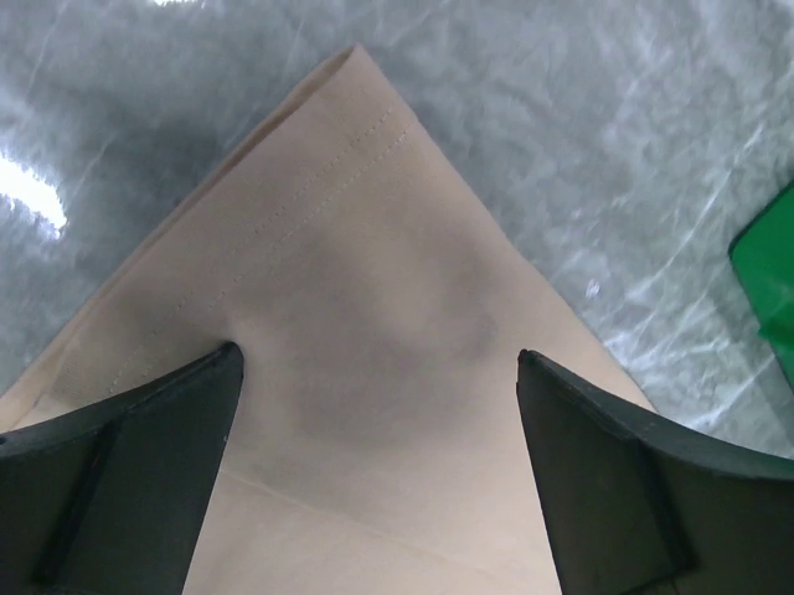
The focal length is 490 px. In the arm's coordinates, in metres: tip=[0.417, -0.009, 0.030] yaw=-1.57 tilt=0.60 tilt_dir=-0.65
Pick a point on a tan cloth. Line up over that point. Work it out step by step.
Tan cloth: at (338, 253)
Spot straight below the gripper: (356, 331)
Offset right in the image ≈ -0.005 m
Offset up in the image ≈ 0.029 m
Image right, in the arm's axes = (cos(yaw), sin(yaw)) = (cos(-1.57), sin(-1.57)) = (0.001, -1.000)
Image up, in the arm's axes = (-sin(yaw), cos(yaw)) = (1.000, 0.001)
Move = offset right × image right + offset up × image up = -0.005 × (0.001, -1.000) + 0.029 × (1.000, 0.001) = (0.029, 0.005) m
New position = tip + move = (0.417, -0.009) + (0.029, 0.005) = (0.446, -0.004) m
Distance to move = √(0.029² + 0.005²) = 0.029 m
Lined up before the move (within 0.02 m)? 0.029 ≥ 0.02, so no
